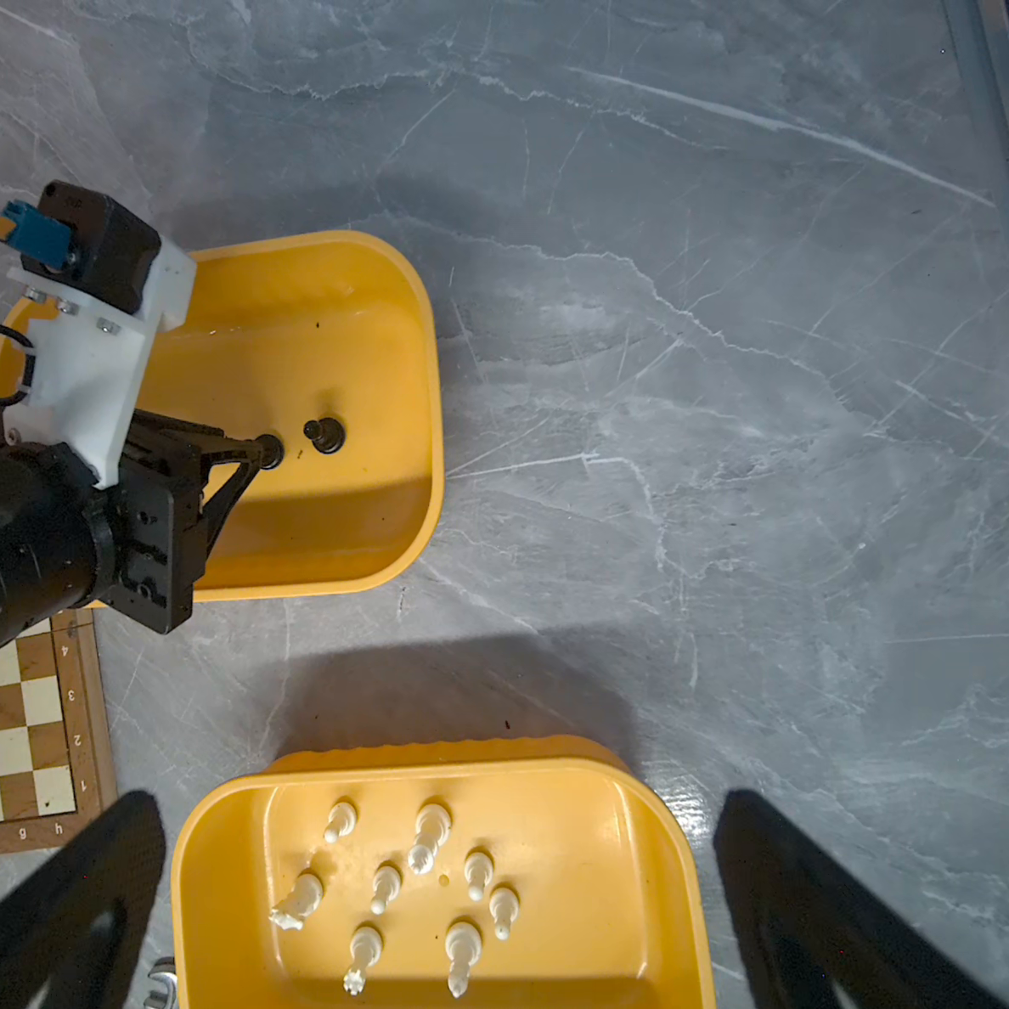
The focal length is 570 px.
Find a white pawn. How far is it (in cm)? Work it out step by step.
Pixel: (436, 819)
Endpoints: (419, 874), (439, 805)
Apparent span = √((439 − 419)² + (874 − 805)²) = 72 px
Real span ≈ 3.9 cm
Depth = focal length × real span / apparent span = 570 × 3.9 / 72 = 30.9 cm
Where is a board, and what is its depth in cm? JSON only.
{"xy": [6, 727], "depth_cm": 35.4}
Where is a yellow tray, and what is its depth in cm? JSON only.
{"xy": [577, 830], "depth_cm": 30.7}
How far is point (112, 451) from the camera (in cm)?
20.9
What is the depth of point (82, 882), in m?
0.07
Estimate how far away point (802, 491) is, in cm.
29.9
